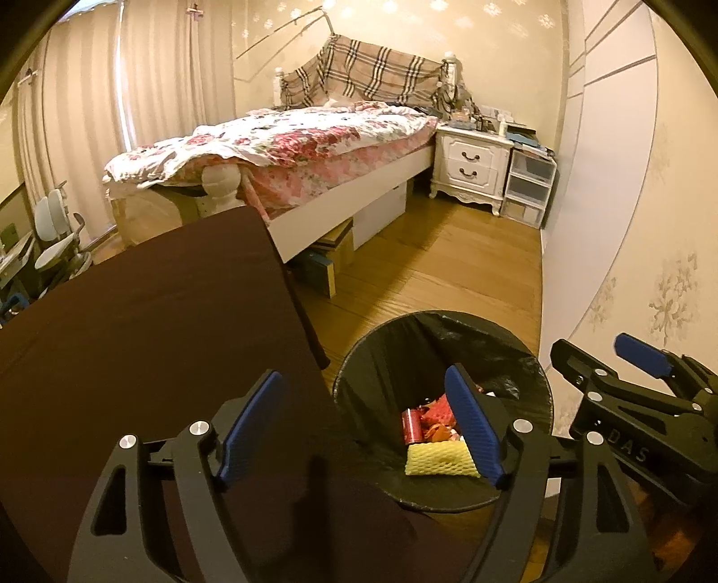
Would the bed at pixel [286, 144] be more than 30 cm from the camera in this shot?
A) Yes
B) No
A
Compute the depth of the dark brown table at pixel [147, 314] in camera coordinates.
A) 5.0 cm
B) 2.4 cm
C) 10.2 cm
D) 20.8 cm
D
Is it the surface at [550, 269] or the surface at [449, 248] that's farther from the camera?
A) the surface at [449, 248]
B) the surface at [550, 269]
A
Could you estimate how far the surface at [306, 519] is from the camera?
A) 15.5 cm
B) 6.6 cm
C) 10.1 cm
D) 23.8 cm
C
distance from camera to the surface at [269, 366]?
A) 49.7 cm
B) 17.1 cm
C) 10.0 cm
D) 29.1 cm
B
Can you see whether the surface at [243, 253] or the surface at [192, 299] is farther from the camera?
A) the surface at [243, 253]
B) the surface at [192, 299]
A
